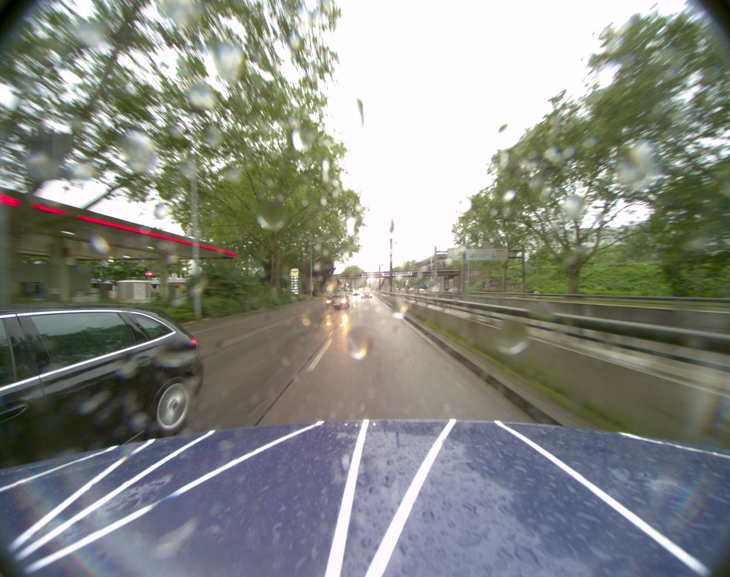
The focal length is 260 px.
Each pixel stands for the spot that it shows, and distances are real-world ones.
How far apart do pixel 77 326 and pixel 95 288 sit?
76.1 feet

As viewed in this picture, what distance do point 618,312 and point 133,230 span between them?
25.5m

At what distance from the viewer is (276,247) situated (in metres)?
25.3

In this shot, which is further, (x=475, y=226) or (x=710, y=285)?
(x=710, y=285)

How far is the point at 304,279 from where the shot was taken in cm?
5419

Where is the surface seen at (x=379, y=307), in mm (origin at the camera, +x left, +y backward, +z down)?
(-1231, -22111, 1629)

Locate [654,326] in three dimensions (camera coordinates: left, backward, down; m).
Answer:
(-10.31, -9.07, 1.37)

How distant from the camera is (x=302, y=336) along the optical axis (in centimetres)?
950

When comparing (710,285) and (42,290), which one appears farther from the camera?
(710,285)

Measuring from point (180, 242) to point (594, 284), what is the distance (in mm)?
60031

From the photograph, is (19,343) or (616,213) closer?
(19,343)

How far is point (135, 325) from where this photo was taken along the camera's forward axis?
2.76 metres

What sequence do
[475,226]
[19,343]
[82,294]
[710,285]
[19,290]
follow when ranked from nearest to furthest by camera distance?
[19,343] → [19,290] → [82,294] → [475,226] → [710,285]

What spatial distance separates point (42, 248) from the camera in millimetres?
20413

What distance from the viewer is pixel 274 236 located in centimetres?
2421

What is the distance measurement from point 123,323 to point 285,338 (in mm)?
6871

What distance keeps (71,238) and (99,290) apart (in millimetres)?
3953

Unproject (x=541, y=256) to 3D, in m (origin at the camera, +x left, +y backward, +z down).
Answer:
(-27.64, -40.02, -4.96)

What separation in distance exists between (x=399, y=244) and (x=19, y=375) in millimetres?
26762

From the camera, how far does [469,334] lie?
5.87 meters

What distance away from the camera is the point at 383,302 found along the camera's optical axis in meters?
28.8

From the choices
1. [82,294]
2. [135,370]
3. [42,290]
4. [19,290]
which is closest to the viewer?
[135,370]

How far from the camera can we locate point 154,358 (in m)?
2.74
